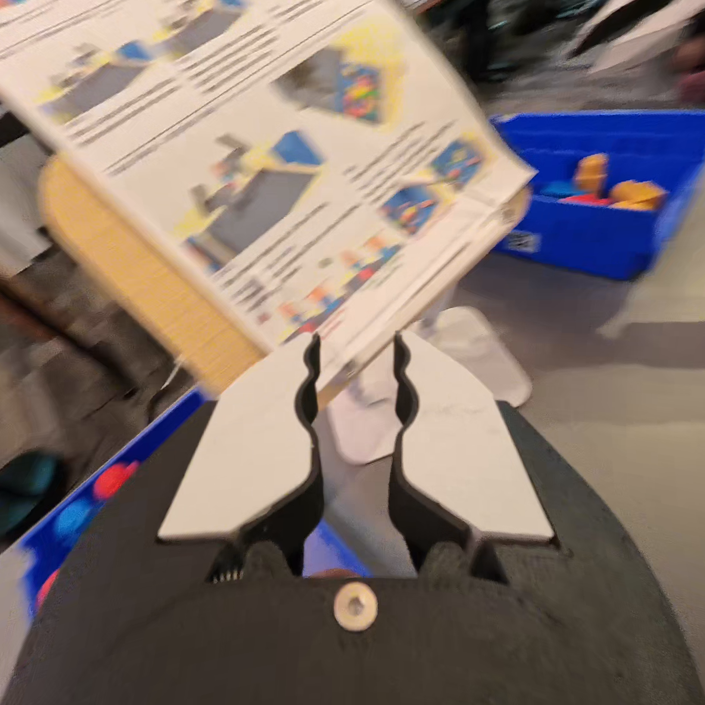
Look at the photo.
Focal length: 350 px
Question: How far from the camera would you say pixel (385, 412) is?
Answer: roughly 40.9 centimeters

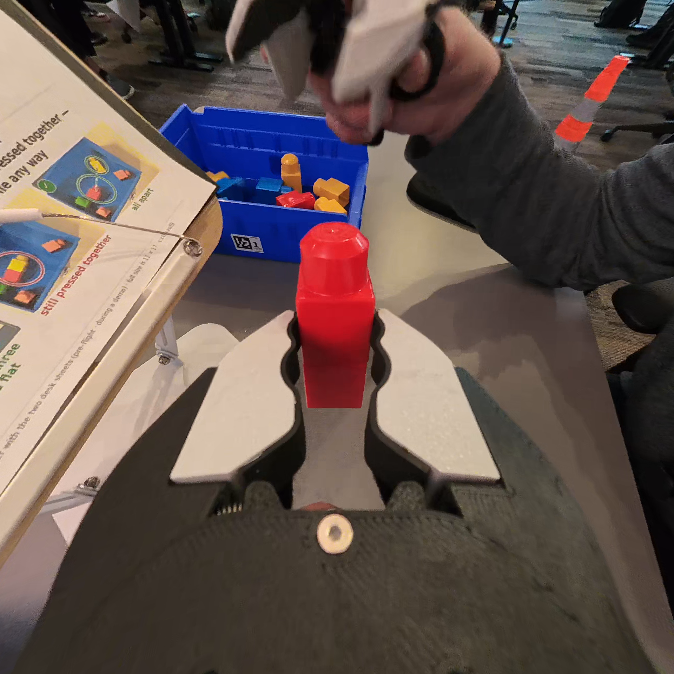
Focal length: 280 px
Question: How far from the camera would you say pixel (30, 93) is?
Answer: roughly 15.4 centimeters

